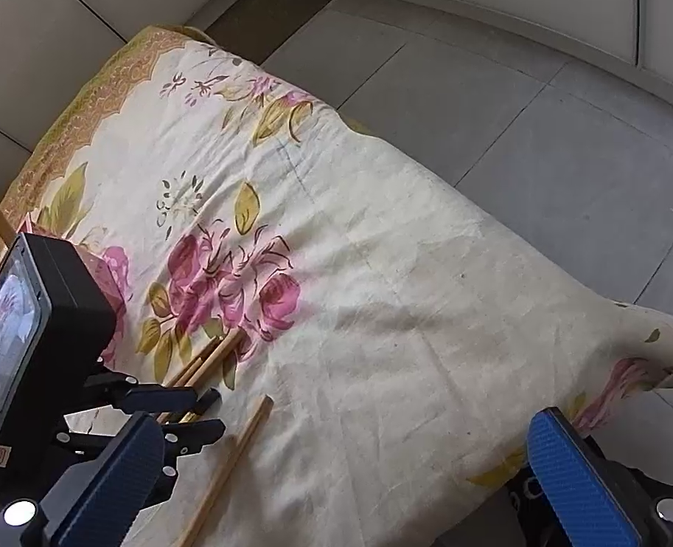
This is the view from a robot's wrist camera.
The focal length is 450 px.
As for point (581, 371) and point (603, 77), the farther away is point (603, 77).
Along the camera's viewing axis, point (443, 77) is 0.722 metres out.
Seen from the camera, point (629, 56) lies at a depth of 0.464 metres.
